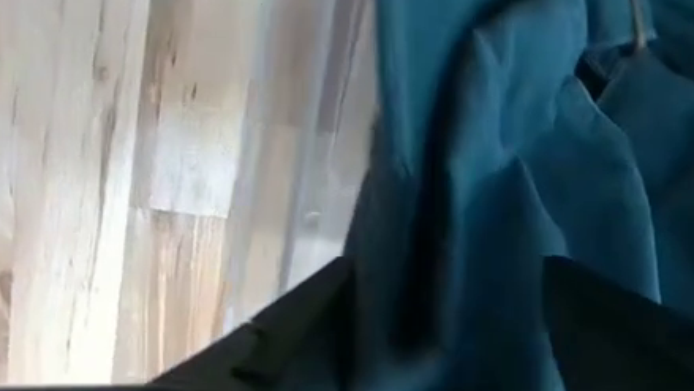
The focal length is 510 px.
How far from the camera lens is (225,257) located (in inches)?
10.31

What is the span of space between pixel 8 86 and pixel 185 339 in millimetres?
139

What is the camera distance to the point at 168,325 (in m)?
0.269

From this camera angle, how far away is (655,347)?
62 millimetres

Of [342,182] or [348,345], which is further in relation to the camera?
[342,182]

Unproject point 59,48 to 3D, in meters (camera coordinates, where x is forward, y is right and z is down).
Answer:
(0.221, -0.116, -0.060)

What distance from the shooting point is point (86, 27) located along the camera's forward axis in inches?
8.64

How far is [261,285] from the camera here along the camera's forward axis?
27.0cm

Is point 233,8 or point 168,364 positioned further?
point 168,364

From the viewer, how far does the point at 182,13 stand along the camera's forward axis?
223mm

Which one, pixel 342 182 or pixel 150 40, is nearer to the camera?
pixel 150 40

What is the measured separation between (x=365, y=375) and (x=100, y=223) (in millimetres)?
191

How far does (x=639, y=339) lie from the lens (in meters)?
0.065

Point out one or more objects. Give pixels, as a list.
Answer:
- dark blue hat (495, 140)
- buckle (636, 10)

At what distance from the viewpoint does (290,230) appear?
263 mm

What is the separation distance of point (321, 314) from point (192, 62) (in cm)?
18.1

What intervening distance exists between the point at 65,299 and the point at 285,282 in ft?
0.331

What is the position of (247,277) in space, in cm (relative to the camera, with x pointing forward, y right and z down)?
(26.7, -4.9, 4.1)
